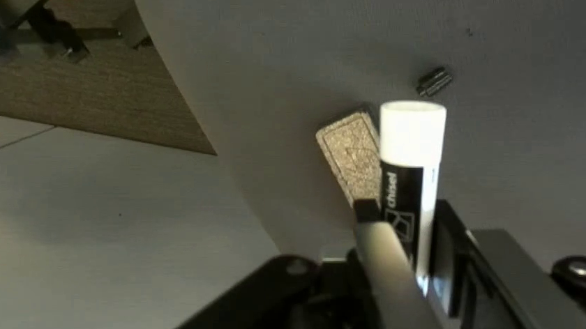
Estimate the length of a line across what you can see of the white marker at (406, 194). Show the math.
True size ~ 1.6 cm
Edge pixels: (381, 191), (435, 198)
Apparent size = sqrt((435 - 381)**2 + (198 - 191)**2) = 54 px
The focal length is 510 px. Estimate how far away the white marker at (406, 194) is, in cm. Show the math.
Depth = focal length * true size / apparent size = 510 * 1.6 / 54 = 15.1 cm
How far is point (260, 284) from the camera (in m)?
0.11
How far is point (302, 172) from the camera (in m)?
0.48
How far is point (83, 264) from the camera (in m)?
0.72
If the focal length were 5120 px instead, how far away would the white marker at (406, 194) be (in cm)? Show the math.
Depth = focal length * true size / apparent size = 5120 * 1.6 / 54 = 151.7 cm
